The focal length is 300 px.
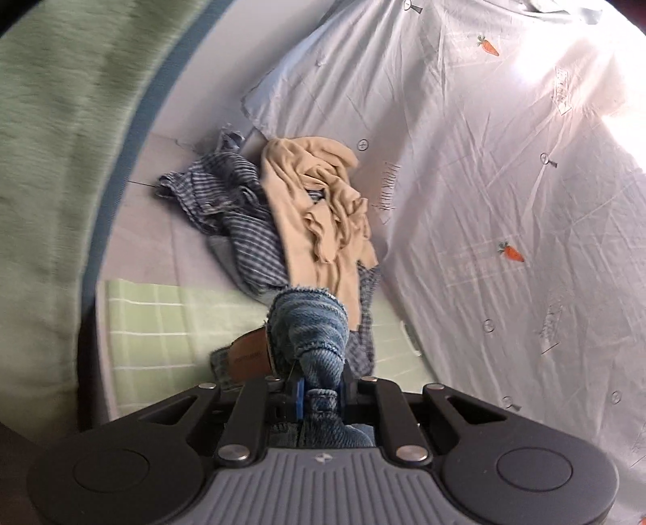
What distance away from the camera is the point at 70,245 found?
10.0cm

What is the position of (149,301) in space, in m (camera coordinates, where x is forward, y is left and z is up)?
(0.302, 0.196, -0.007)

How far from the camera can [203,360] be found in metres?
0.32

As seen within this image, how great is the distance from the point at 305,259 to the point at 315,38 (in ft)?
1.19

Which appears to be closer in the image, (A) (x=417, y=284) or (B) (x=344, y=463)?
(B) (x=344, y=463)

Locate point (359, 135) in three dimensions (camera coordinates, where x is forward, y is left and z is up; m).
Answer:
(0.554, -0.074, 0.325)

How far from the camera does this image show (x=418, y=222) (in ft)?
2.13

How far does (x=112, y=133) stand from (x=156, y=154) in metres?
0.45

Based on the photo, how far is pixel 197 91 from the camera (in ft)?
1.33

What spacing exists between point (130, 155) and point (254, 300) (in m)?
0.28

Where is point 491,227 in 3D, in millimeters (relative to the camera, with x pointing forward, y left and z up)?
(587, -375, 150)

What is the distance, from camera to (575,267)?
485 millimetres

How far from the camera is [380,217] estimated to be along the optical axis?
0.65 m

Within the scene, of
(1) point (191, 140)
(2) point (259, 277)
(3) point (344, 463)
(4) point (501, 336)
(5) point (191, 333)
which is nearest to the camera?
(3) point (344, 463)

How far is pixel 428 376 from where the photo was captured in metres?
0.67

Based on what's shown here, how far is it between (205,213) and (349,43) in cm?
36.1

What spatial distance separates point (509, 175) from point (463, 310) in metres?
0.33

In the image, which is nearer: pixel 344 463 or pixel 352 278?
pixel 344 463

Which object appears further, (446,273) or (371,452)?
(446,273)

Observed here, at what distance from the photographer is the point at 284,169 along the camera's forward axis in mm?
447

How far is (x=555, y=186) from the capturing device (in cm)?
50.3

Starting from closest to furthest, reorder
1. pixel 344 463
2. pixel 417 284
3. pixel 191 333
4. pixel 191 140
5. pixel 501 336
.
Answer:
1. pixel 344 463
2. pixel 191 333
3. pixel 191 140
4. pixel 501 336
5. pixel 417 284

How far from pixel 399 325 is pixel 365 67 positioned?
1.812 ft
